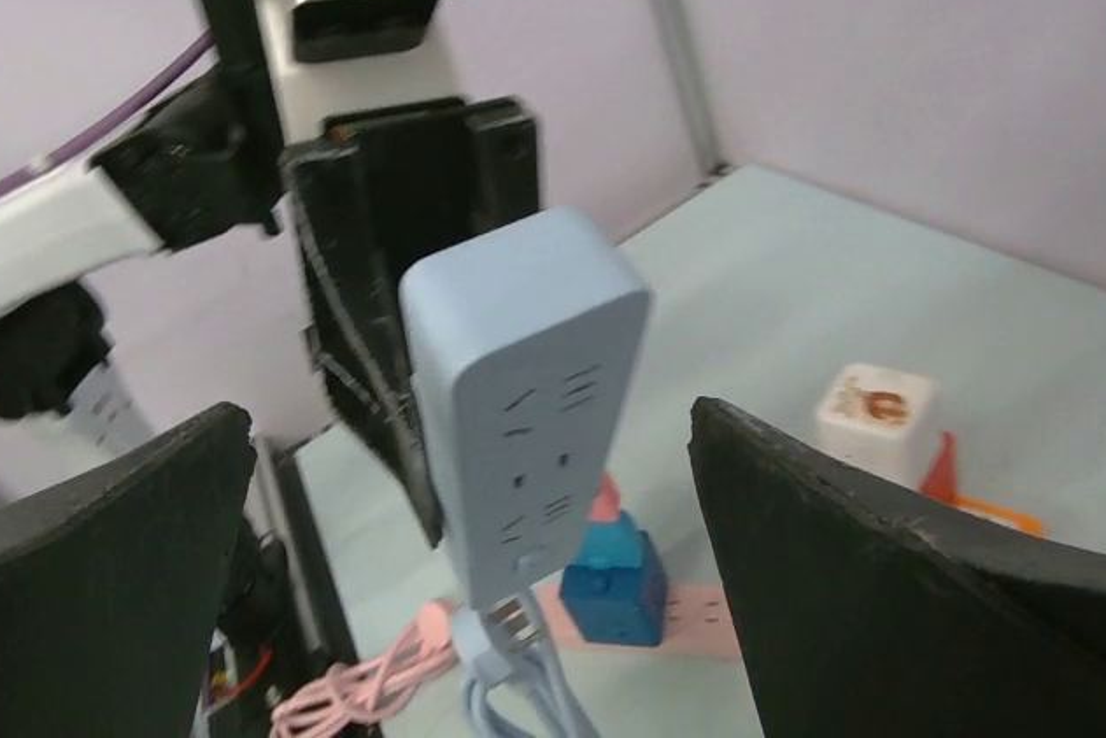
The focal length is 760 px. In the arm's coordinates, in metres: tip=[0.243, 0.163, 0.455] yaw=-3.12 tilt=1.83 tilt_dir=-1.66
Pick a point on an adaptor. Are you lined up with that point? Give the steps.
Adaptor: pixel (524, 304)
Going straight down, the gripper lands at: (469, 406)
Error right in the picture ≈ 0.018 m
Error up in the picture ≈ 0.003 m
Picture right, in the arm's axes = (cos(yaw), sin(yaw)) = (cos(-3.12), sin(-3.12)) = (-1.000, -0.022)
Picture up, in the arm's axes = (-sin(yaw), cos(yaw)) = (0.022, -1.000)
Move = error right × picture right + error up × picture up = 0.018 × (-1.000, -0.022) + 0.003 × (0.022, -1.000) = (-0.018, -0.003) m
New position = tip + move = (0.243, 0.163) + (-0.018, -0.003) = (0.225, 0.160) m
Distance to move = √((-0.018)² + (-0.003)²) = 0.018 m
Lined up (within 0.02 m)? 0.018 < 0.02, so yes
